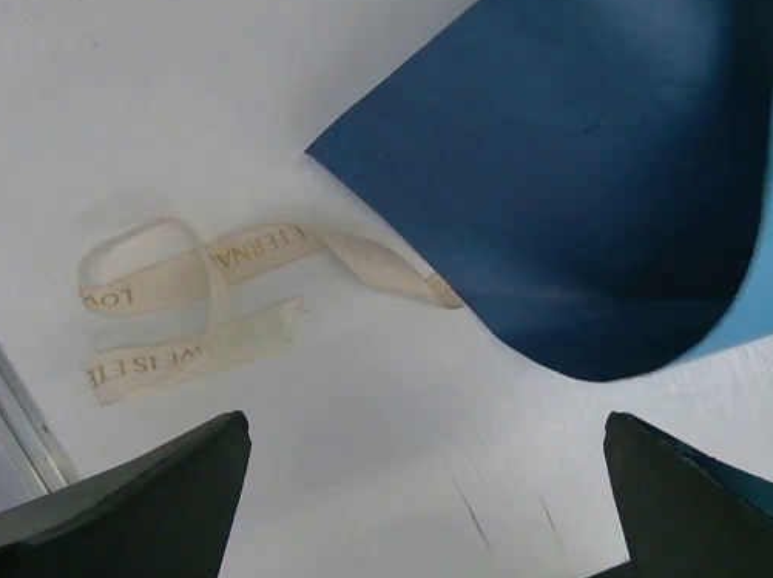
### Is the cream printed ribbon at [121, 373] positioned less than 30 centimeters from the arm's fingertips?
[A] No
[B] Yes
B

